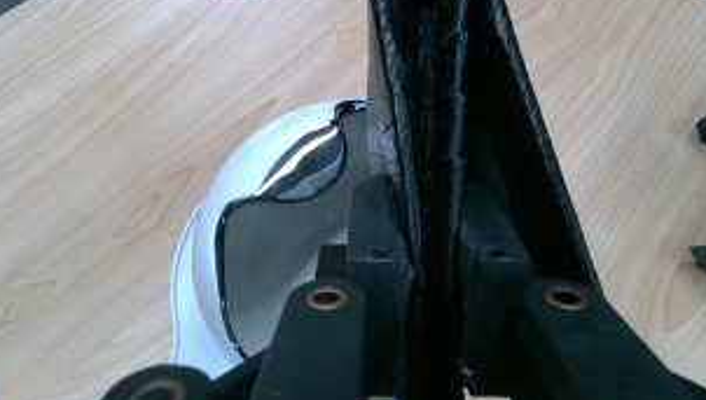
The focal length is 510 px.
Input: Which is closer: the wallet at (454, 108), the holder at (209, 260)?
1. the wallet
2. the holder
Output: 1
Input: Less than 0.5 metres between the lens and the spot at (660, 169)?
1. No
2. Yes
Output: 2
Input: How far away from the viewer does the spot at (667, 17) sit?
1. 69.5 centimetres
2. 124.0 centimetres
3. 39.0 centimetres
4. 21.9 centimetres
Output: 3
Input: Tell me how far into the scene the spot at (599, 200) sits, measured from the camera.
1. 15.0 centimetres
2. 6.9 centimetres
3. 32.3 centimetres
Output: 3
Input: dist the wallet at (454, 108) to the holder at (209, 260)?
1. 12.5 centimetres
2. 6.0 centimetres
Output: 1
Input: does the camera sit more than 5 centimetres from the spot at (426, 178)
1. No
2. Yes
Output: 2
